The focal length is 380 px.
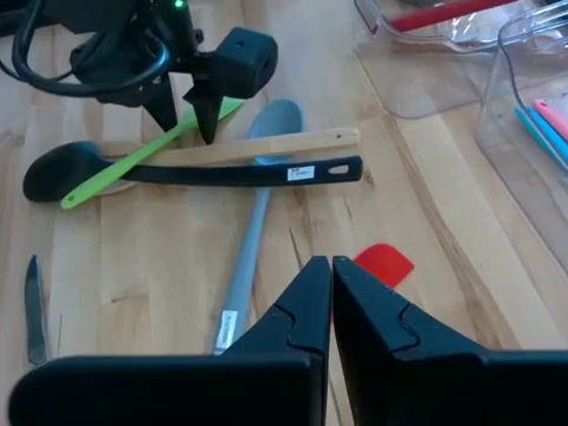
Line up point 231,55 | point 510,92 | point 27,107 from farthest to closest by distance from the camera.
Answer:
point 27,107
point 510,92
point 231,55

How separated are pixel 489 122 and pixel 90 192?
1.254 ft

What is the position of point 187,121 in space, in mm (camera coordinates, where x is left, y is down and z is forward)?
(100, -95, 403)

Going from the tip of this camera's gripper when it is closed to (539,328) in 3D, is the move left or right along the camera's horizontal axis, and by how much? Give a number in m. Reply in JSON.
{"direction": "right", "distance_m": 0.176}

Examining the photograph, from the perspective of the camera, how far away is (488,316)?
0.288 metres

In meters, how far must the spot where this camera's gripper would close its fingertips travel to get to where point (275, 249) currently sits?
0.232

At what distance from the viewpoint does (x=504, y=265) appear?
0.305 meters

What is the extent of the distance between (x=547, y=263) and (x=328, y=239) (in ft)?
0.584

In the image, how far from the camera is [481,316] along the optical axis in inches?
11.38

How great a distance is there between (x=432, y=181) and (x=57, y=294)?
352mm

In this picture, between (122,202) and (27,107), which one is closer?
(122,202)

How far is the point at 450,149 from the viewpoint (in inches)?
14.25

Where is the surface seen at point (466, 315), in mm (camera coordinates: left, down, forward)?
(-141, 79, 291)

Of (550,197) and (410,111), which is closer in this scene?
(550,197)

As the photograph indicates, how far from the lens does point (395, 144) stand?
0.373 metres

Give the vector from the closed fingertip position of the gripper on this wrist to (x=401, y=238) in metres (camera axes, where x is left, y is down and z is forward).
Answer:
(-0.086, 0.004, 0.219)

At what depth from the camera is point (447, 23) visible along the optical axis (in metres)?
0.431

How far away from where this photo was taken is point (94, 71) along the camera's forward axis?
281 mm

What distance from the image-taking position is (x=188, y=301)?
32.8 cm

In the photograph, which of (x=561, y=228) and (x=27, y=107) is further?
(x=27, y=107)

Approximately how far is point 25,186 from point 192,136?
0.568ft

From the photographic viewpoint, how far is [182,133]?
0.405 m

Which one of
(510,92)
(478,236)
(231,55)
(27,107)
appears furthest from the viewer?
(27,107)

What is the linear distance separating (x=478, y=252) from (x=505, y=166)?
0.094 m

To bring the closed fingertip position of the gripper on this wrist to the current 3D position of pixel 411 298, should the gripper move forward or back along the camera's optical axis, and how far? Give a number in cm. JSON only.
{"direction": "forward", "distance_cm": 19.5}

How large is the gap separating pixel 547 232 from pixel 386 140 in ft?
0.531

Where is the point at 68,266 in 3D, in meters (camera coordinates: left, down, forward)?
(0.197, 0.049, 0.359)
